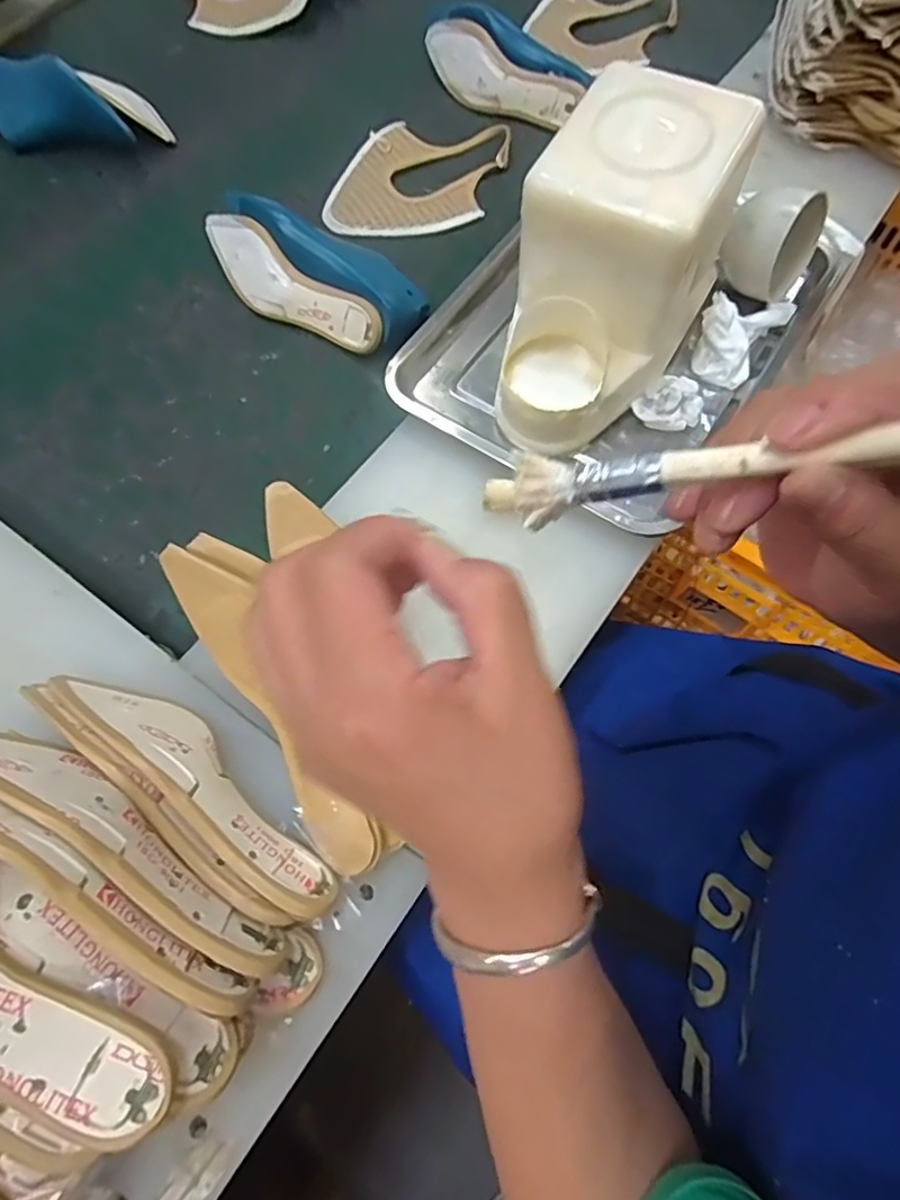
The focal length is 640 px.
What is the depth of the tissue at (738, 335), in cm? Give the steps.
Endpoints: (788, 300), (730, 391)
True size: about 9.5 cm
Apparent size = sqrt((788 - 730)^2 + (391 - 300)^2) = 108 px
Depth = focal length * true size / apparent size = 640 * 9.5 / 108 = 56.3 cm
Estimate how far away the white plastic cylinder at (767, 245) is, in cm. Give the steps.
Endpoints: (792, 187), (748, 298)
True size: about 10.9 cm
Apparent size = sqrt((792 - 748)^2 + (298 - 187)^2) = 119 px
Depth = focal length * true size / apparent size = 640 * 10.9 / 119 = 58.6 cm
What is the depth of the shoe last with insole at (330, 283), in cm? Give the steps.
Endpoints: (205, 218), (418, 327)
True size: about 25.0 cm
Apparent size = sqrt((418 - 205)^2 + (327 - 218)^2) = 239 px
Depth = focal length * true size / apparent size = 640 * 25.0 / 239 = 66.9 cm
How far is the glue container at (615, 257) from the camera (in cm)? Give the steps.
Endpoints: (667, 71), (548, 455)
True size: about 32.1 cm
Apparent size = sqrt((667 - 548)^2 + (455 - 71)^2) = 402 px
Depth = focal length * true size / apparent size = 640 * 32.1 / 402 = 51.1 cm
